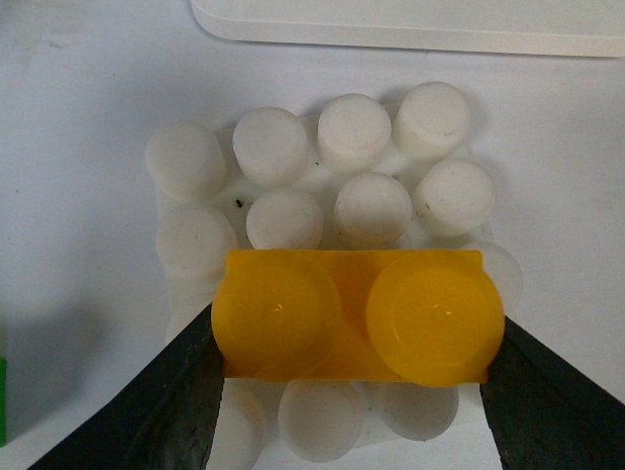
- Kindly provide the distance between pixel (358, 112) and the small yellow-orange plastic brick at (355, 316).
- 9.0 cm
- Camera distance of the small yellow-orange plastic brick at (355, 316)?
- 9.2 cm
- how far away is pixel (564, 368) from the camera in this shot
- 7.6 cm
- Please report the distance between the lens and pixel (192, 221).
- 14.1 cm
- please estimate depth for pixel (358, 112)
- 15.4 cm
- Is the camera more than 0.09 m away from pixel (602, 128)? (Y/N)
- Y
